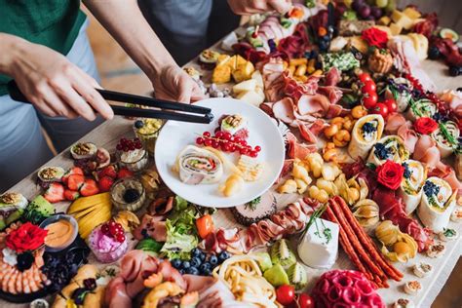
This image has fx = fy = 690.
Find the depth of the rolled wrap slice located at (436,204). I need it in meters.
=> 1.003 meters
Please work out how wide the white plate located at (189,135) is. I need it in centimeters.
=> 18.7 centimeters
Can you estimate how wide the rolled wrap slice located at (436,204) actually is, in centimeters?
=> 5.0 centimeters
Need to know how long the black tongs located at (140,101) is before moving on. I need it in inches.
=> 11.0 inches
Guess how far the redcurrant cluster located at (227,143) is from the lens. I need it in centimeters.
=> 100.9 centimeters
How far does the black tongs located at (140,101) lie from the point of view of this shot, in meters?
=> 0.937 meters
